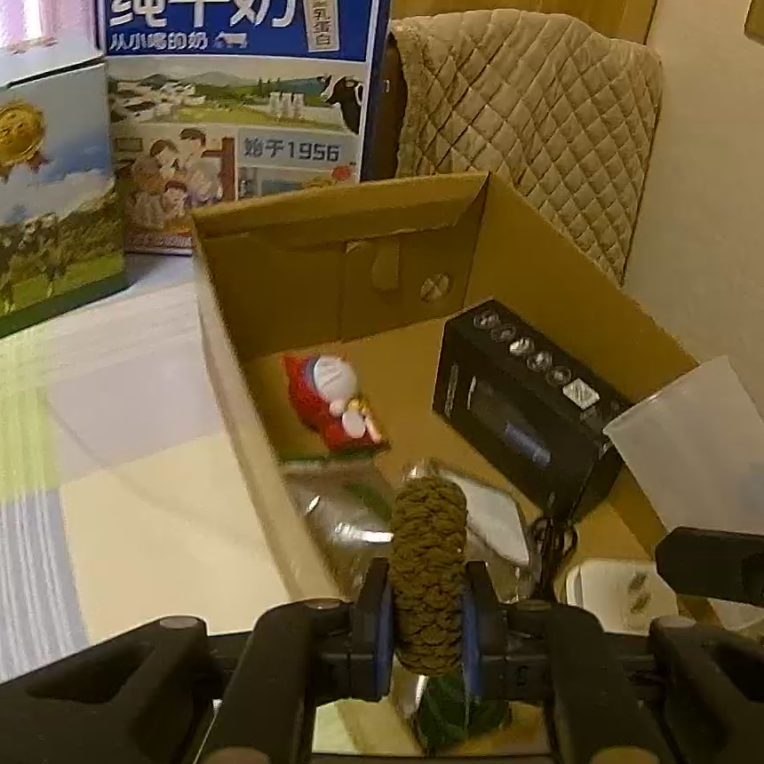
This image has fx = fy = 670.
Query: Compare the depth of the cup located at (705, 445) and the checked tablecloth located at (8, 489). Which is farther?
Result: the checked tablecloth
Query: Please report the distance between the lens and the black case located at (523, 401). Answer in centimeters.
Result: 37.5 centimeters
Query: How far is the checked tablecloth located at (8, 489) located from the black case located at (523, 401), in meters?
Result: 0.327 meters
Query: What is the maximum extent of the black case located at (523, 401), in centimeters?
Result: 13.8 centimeters
